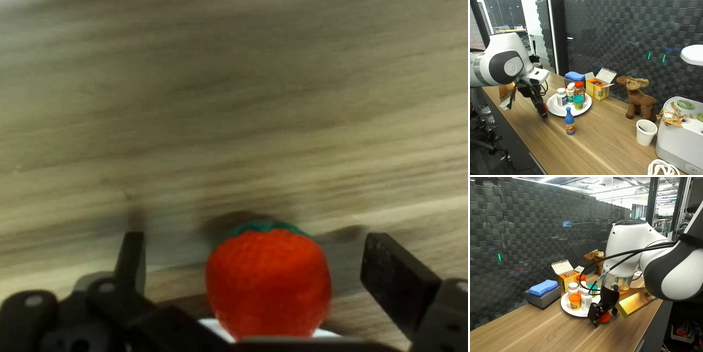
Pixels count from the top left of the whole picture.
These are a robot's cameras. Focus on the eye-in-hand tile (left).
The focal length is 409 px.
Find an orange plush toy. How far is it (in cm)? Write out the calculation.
Position in the image: (269, 289)
Opposite edges: (205, 277), (329, 273)
Span in the image = √((329 − 205)² + (277 − 273)²) = 124 px
Real span ≈ 4.4 cm
Distance from the camera = focal length × real span ÷ span in the image = 409 × 4.4 ÷ 124 = 14.5 cm
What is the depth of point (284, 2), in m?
0.12
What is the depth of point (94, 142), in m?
0.14
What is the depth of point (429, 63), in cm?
13.6
